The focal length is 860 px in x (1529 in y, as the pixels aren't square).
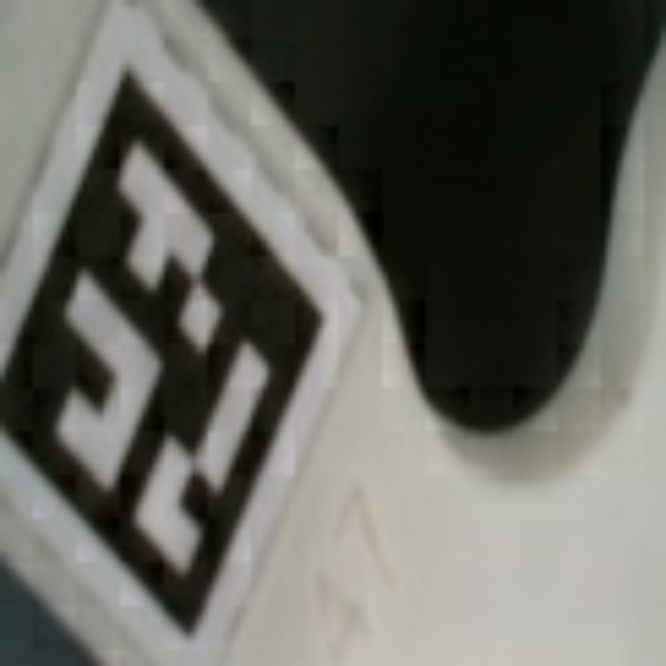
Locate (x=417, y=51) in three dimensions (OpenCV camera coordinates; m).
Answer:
(0.011, -0.021, 0.114)

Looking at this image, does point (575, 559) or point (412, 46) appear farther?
point (412, 46)

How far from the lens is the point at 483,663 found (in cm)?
7.8

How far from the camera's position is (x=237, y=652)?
0.08 m

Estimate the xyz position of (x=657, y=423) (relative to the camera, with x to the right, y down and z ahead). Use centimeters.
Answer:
(2.9, 0.5, 7.6)

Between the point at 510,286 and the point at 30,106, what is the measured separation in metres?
0.07

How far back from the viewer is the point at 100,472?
76mm

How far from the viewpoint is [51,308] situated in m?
0.07

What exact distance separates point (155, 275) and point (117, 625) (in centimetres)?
1.8

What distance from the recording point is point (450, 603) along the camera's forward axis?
0.08 m

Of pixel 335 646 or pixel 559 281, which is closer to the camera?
pixel 335 646

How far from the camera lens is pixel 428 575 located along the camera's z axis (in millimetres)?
78

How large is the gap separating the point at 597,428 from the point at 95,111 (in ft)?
0.15

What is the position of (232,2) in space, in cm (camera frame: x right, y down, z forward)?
(-1.3, -2.4, 11.3)

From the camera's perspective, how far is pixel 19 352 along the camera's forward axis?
74mm

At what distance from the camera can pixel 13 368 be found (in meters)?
0.07

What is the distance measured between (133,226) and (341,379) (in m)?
0.02

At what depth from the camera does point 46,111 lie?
0.240 feet
